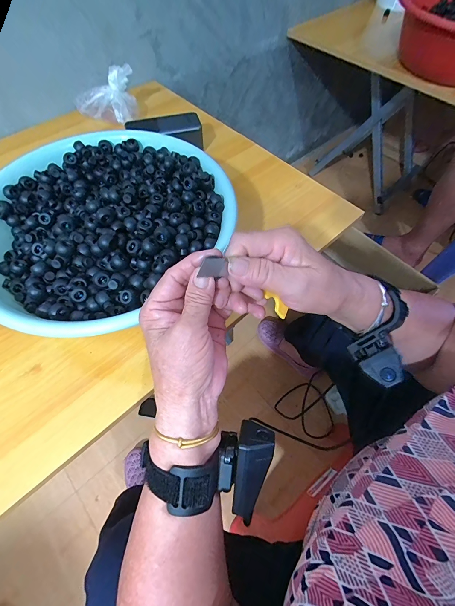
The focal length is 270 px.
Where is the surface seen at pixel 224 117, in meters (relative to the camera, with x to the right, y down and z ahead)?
(-0.009, -0.506, 0.747)

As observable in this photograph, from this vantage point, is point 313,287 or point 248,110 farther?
point 248,110

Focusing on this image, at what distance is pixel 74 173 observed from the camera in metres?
0.345

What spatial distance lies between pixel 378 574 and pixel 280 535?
33.7 centimetres

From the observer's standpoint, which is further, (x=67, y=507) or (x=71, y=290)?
(x=67, y=507)

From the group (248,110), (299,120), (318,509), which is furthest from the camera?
(299,120)

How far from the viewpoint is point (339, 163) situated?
100.5cm

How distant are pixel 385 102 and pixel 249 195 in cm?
52.1

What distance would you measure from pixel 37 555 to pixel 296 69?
1.287 metres

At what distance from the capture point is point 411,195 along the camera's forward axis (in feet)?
3.150

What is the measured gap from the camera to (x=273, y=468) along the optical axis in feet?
2.179

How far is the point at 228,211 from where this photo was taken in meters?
0.301

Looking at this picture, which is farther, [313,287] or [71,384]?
[71,384]

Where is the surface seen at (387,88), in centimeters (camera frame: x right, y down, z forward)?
(35.0, -47.0, 59.9)

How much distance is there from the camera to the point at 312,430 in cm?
69.9

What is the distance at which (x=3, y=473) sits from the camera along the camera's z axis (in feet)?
0.851

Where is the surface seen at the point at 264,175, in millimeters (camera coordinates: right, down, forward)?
(60, -206, 445)

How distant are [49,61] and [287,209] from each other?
47.4 centimetres

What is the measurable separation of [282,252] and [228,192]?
15.3cm

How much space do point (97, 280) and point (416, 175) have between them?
1063 millimetres

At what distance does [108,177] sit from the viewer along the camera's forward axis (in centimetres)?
35.5

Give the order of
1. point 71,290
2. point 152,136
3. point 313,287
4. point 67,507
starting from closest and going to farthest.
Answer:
point 313,287, point 71,290, point 152,136, point 67,507

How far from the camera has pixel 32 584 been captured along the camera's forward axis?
1.860 feet
